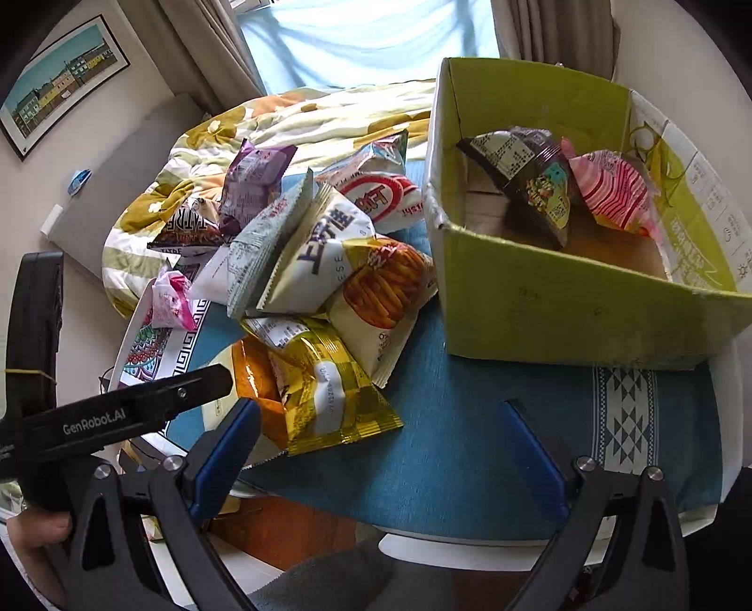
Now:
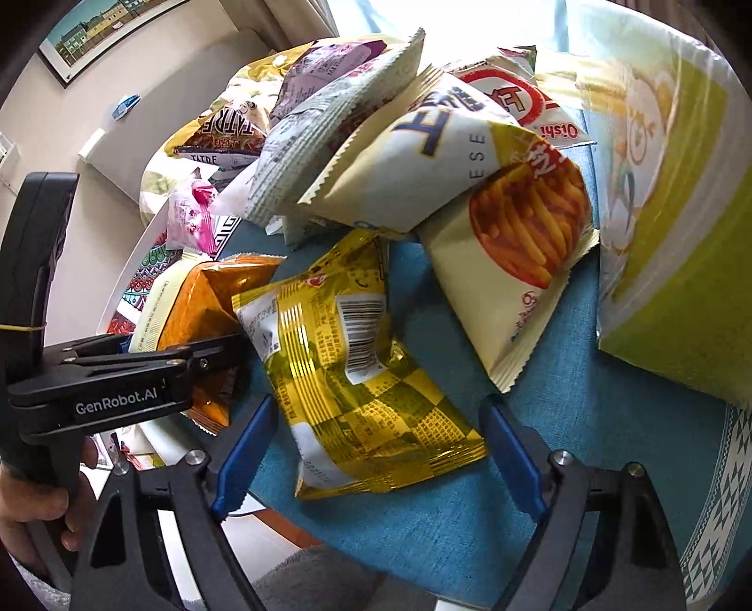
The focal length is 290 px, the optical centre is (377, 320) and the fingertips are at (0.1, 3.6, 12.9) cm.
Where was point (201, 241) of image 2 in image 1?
[185, 321]
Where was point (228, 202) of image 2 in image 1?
[200, 289]
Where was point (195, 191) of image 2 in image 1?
[172, 281]
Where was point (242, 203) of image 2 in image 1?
[212, 291]
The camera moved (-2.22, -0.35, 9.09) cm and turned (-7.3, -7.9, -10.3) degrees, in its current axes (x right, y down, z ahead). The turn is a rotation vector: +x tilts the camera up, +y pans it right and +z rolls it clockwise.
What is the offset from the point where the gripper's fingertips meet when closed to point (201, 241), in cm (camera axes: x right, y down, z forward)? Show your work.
In image 1: (185, 321)
Lens distortion: too large to triangulate
Estimated depth ≈ 20.8 cm
Right of the camera ≈ -15.1 cm
Down from the camera ≈ -6.8 cm
Offset = (right, down, depth) − fingertips = (-15.1, -6.8, 20.8) − (0.1, 3.6, 12.9) = (-15.2, -10.4, 7.9) cm
Between the fingers? no
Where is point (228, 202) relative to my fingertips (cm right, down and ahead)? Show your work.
In image 1: (200, 289)
Lens distortion: too large to triangulate
Estimated depth ≈ 19.8 cm
Right of the camera ≈ -12.1 cm
Down from the camera ≈ -9.6 cm
Offset = (right, down, depth) − fingertips = (-12.1, -9.6, 19.8) − (0.1, 3.6, 12.9) = (-12.2, -13.2, 6.9) cm
Between the fingers? no
